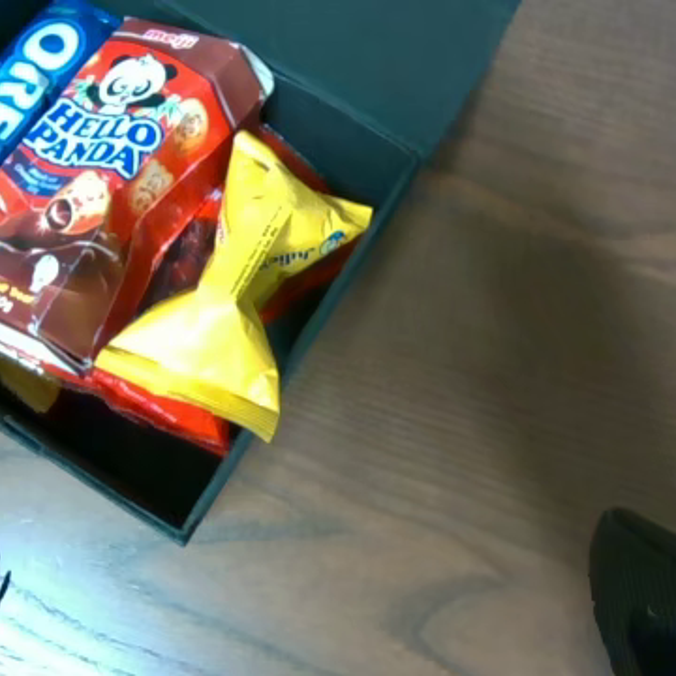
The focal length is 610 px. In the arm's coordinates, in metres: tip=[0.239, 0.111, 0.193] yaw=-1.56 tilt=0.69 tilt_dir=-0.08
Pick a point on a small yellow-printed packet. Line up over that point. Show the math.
Small yellow-printed packet: pixel (190, 350)
Going straight down, the gripper lands at: (250, 517)
Offset right in the picture: about -0.024 m
Offset up in the picture: about 0.058 m
Picture right, in the arm's axes = (cos(yaw), sin(yaw)) = (cos(-1.56), sin(-1.56)) = (0.011, -1.000)
Picture up, in the arm's axes = (-sin(yaw), cos(yaw)) = (1.000, 0.011)
Move = offset right * picture right + offset up * picture up = -0.024 * (0.011, -1.000) + 0.058 * (1.000, 0.011) = (0.058, 0.025) m
Target = tip + move = (0.239, 0.111) + (0.058, 0.025) = (0.297, 0.136) m
Distance to move = sqrt(0.058^2 + 0.025^2) = 0.063 m
Lined up to begin with (within 0.02 m)? 0.063 >= 0.02, so no
